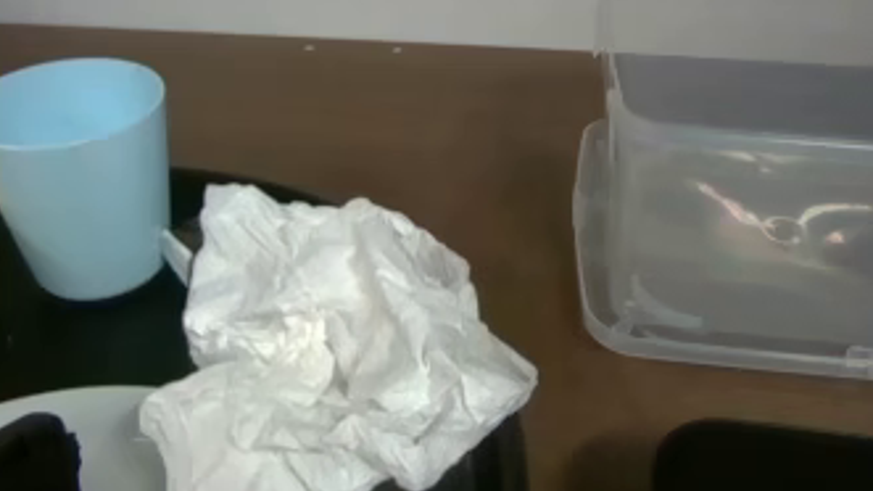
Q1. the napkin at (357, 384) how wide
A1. 11.4 cm

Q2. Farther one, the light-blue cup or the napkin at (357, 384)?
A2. the light-blue cup

